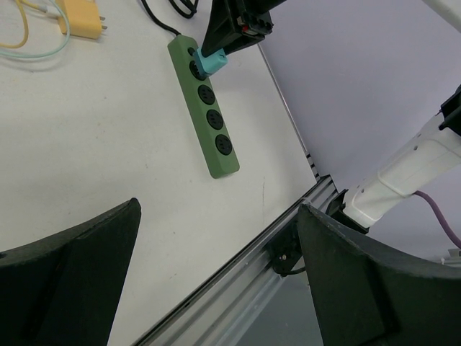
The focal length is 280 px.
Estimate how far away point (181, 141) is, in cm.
44.6
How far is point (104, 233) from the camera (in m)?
0.108
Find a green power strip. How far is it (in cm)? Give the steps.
Pixel: (218, 151)
Endpoints: (178, 36), (226, 174)
Size in the image = sqrt((226 - 178)^2 + (174 - 36)^2) = 146 px
Actual size ≈ 24.6 cm
Depth = focal length * actual size / size in the image = 280 * 24.6 / 146 = 47.2 cm
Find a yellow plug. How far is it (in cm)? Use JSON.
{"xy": [82, 12], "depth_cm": 35.4}
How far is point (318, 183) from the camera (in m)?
0.773
